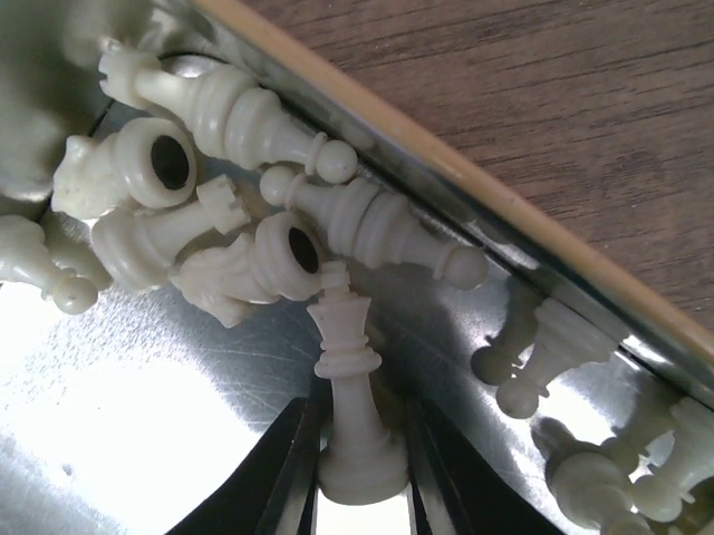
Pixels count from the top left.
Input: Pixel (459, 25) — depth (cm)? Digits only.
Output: 9.4
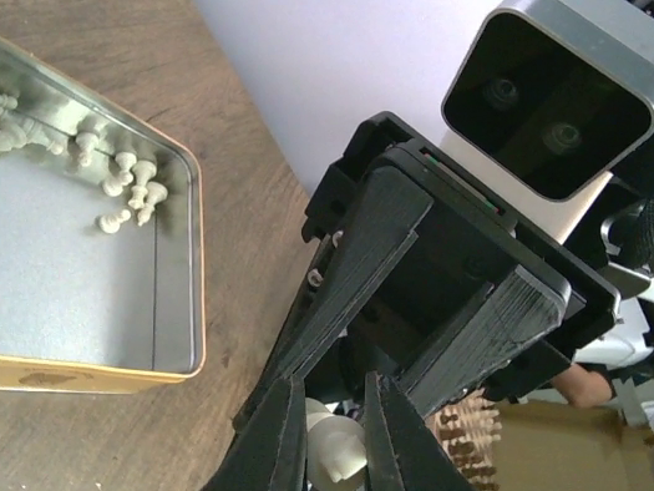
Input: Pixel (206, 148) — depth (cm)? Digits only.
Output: 51.5
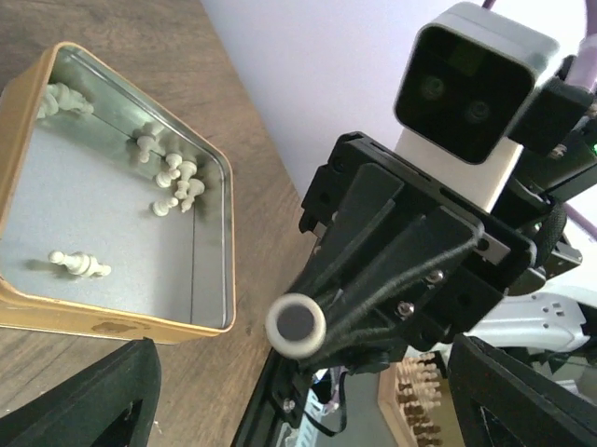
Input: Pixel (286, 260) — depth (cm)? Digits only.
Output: 55.1
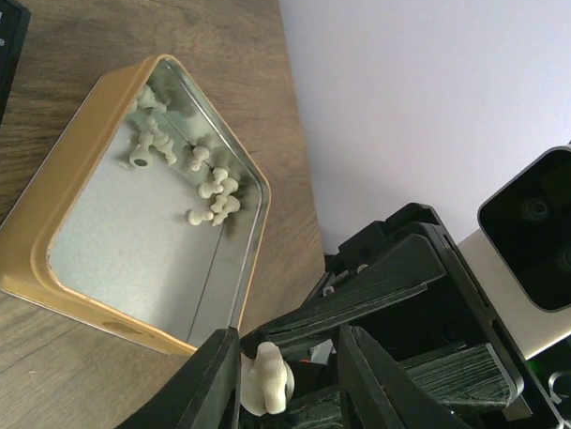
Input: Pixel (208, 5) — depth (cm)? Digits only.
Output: 41.0
